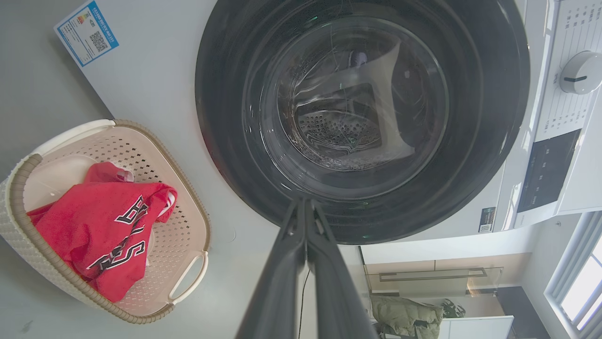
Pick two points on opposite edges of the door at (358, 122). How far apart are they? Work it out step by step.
Physical span ~ 41.2 cm
Edge pixels: (199, 122), (521, 122)
Span in pixels = 521 - 199 = 322 px
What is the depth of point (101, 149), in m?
0.325
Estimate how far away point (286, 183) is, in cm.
41.9
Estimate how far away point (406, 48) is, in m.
0.296
